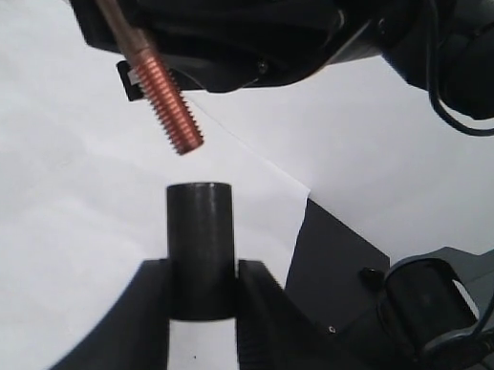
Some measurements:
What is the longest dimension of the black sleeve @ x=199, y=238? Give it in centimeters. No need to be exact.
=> 3 centimetres.
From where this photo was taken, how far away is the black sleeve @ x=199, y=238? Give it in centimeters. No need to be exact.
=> 12 centimetres.
